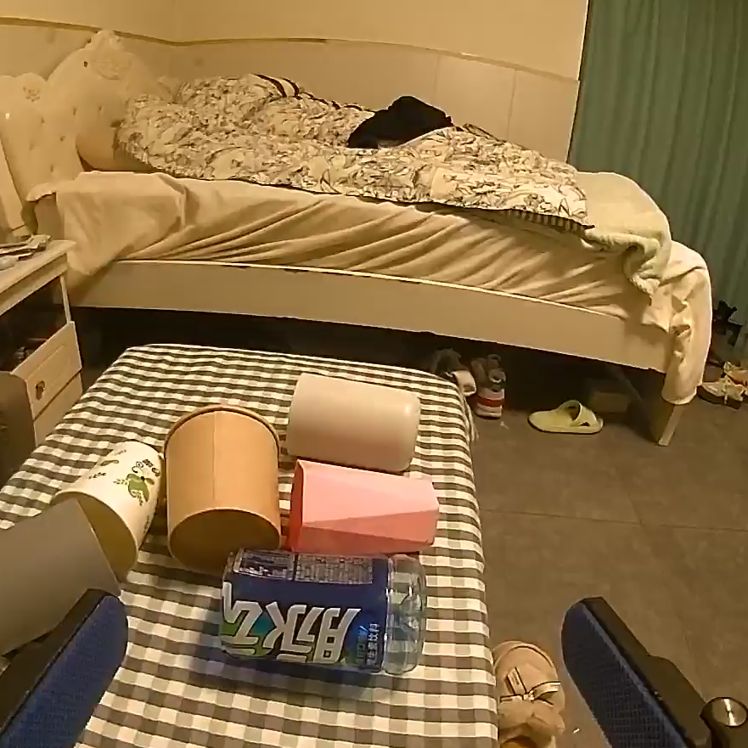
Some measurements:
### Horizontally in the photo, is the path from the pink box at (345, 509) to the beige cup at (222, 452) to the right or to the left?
left

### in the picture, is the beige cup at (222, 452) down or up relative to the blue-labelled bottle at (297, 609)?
up

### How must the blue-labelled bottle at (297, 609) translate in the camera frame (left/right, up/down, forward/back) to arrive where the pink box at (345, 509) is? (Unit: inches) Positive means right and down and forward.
(+1.0, -1.7, +2.9)

